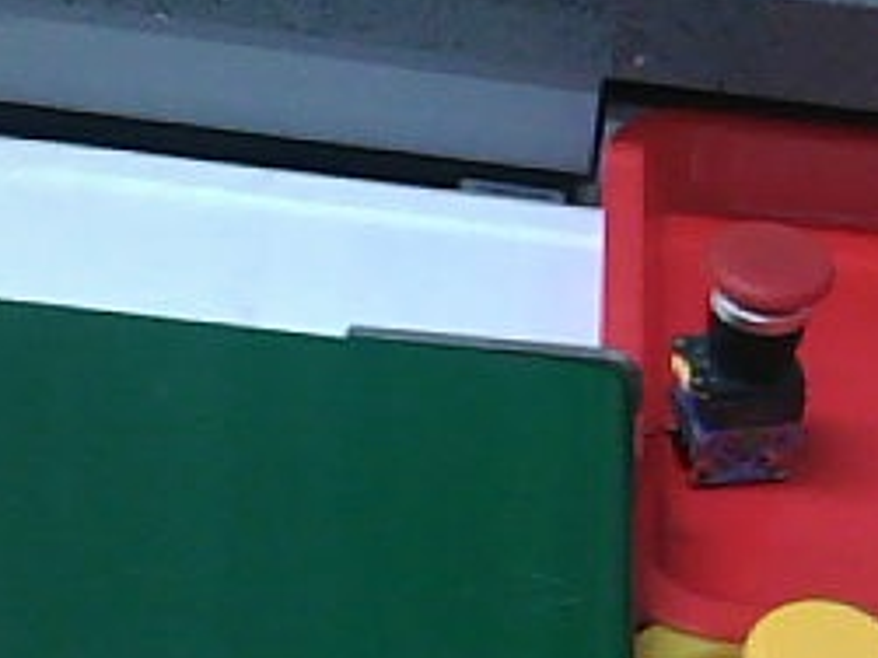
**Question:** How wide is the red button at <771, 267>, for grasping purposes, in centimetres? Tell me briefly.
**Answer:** Around 3.4 cm across.

